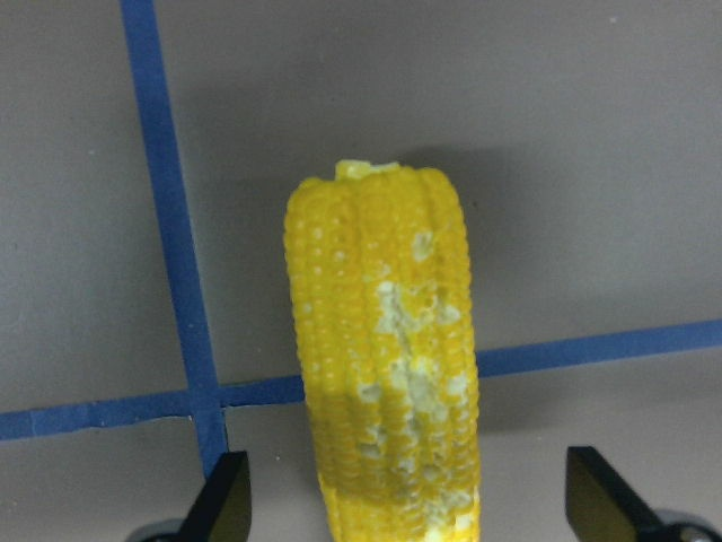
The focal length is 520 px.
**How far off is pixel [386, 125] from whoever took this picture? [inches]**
6.7

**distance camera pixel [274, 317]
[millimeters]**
178

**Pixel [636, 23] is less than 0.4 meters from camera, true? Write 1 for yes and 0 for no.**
1

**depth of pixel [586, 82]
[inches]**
6.7

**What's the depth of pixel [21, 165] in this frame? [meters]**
0.166

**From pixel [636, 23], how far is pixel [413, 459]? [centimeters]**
15.4

